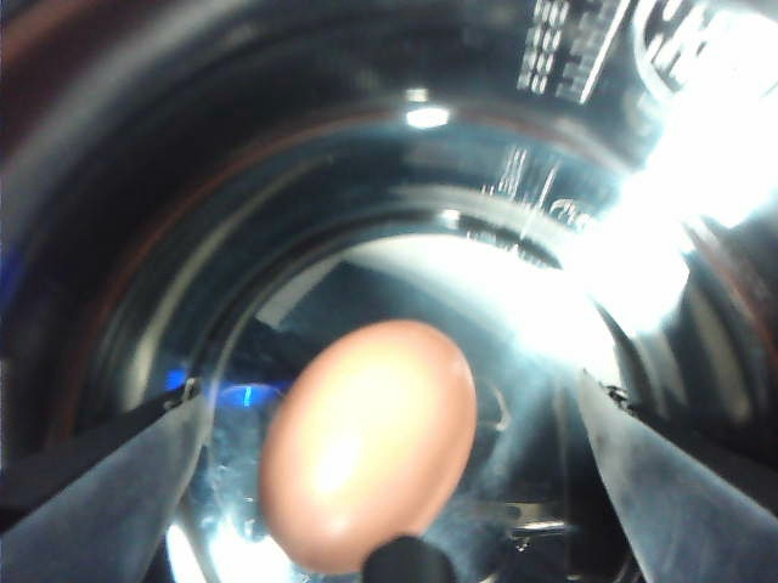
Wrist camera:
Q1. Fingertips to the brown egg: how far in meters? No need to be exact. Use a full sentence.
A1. The brown egg lies roughly 0.03 meters from the fingertips.

